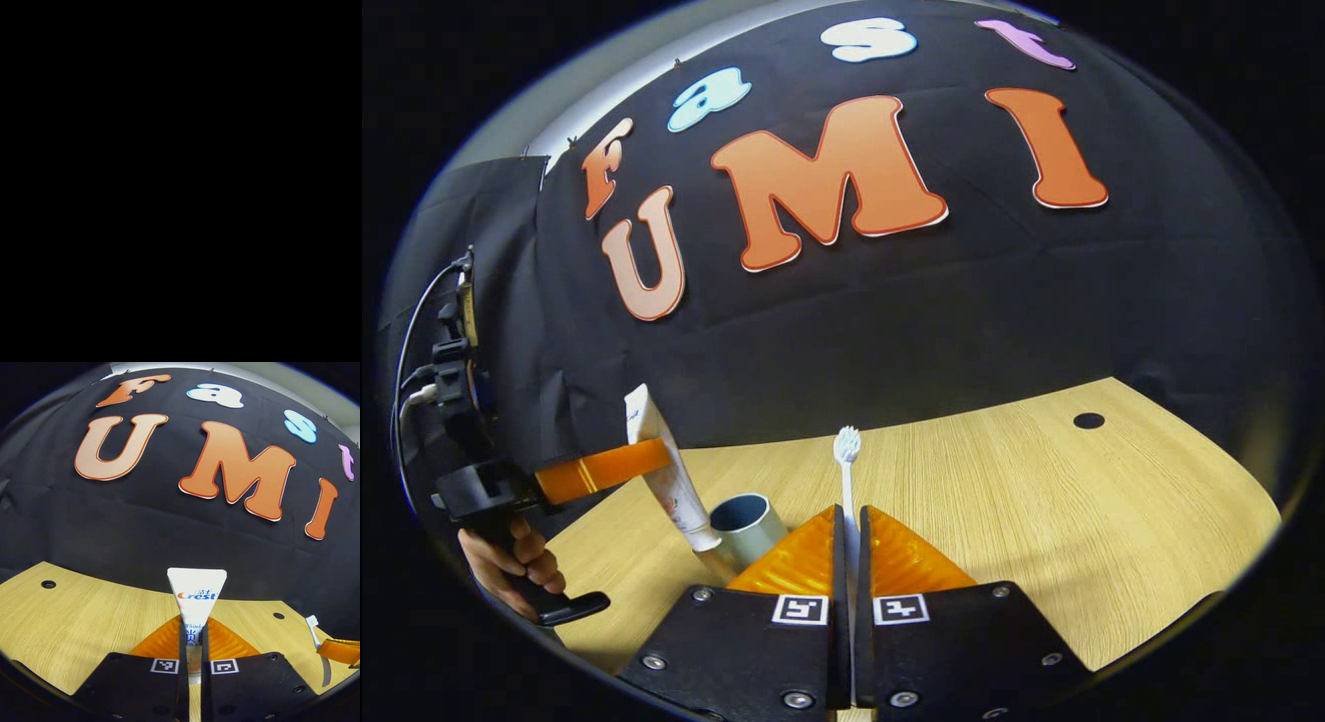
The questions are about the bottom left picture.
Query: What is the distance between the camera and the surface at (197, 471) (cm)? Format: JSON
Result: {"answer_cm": 44.5}
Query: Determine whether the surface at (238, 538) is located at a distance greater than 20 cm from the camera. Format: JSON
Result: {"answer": true}
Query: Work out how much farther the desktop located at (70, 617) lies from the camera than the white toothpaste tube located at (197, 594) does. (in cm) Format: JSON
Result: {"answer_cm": 19.6}
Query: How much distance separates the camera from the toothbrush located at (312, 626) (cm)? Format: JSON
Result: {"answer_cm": 38.7}
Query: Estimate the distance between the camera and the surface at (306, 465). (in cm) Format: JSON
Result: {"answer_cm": 40.0}
